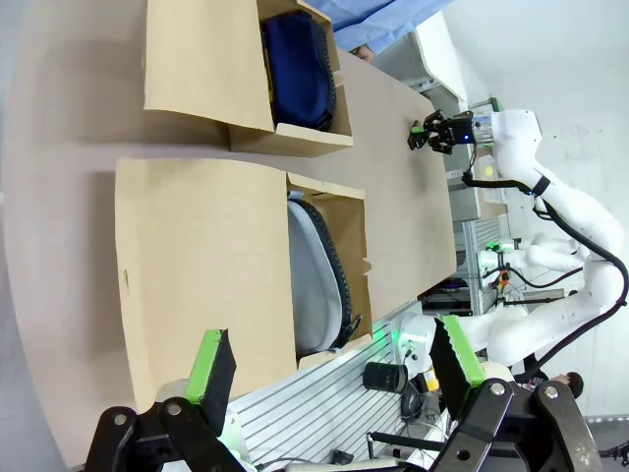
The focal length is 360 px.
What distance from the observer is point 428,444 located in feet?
2.131

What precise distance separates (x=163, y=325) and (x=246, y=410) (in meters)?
0.401

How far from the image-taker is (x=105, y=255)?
12.96 inches

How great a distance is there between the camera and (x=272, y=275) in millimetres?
398

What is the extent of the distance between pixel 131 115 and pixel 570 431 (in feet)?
1.471

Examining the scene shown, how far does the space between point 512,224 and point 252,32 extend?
284.8 cm

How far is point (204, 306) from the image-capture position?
0.331 metres

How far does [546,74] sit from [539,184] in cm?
246.1

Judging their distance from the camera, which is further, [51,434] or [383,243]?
[383,243]

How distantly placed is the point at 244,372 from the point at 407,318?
2.784 ft

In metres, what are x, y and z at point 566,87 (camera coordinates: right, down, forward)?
(2.074, -1.268, 2.211)

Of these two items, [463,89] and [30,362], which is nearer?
[30,362]

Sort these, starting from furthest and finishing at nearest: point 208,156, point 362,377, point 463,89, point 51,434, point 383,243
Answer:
point 463,89 > point 362,377 > point 383,243 > point 208,156 > point 51,434

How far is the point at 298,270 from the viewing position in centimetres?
46.3

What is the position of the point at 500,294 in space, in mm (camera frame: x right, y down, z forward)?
(1281, 366, 2207)

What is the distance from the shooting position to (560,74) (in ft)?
7.267

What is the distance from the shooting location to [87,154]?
0.318 meters

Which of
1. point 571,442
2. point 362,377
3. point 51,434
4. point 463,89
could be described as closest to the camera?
point 571,442

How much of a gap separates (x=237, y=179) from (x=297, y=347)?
0.232 metres

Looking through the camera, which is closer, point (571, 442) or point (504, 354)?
point (571, 442)

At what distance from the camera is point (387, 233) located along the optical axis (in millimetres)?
788

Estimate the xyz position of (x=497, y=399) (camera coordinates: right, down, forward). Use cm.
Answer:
(5.2, 4.5, 8.4)

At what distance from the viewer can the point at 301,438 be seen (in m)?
0.718
